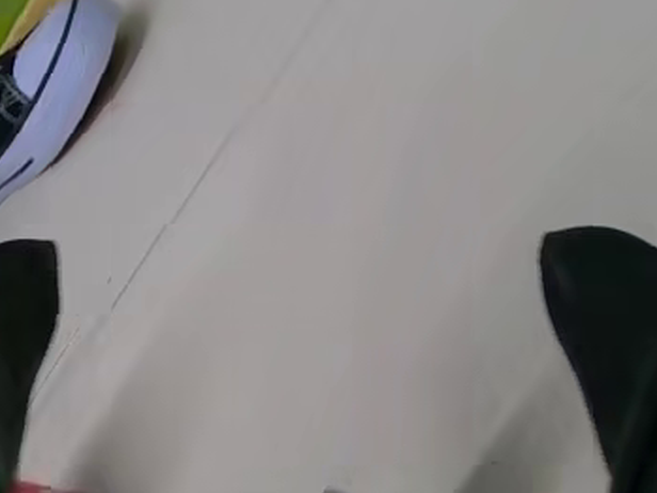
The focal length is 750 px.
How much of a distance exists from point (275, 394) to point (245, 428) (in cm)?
1.5

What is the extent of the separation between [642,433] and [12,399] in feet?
0.22

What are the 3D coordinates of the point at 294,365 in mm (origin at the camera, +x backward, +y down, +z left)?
(-220, 35, 10)

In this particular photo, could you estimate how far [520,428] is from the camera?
165mm

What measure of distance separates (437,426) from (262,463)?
0.190 feet

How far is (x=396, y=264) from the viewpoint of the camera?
8.24 inches

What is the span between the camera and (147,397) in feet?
0.88

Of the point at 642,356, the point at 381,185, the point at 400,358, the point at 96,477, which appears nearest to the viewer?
the point at 642,356

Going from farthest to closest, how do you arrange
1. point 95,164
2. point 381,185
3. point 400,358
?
point 95,164, point 381,185, point 400,358

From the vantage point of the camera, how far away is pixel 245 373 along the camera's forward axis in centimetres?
23.4

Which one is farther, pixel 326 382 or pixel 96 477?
pixel 96 477

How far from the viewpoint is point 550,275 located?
0.10 m

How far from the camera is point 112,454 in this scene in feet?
0.88

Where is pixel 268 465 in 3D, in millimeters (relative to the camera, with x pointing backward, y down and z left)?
(-209, 61, 17)

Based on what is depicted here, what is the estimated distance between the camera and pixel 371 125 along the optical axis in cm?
24.2

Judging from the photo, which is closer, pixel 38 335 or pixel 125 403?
pixel 38 335

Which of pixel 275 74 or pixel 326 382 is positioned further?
pixel 275 74

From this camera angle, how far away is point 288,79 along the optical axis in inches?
11.39

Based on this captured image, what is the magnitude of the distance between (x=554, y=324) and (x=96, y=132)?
36.0cm

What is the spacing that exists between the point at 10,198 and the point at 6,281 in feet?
1.43

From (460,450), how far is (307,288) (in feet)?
0.25

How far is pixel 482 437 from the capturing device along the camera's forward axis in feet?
0.56

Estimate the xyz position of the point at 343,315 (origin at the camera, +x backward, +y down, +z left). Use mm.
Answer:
(-215, 19, -4)
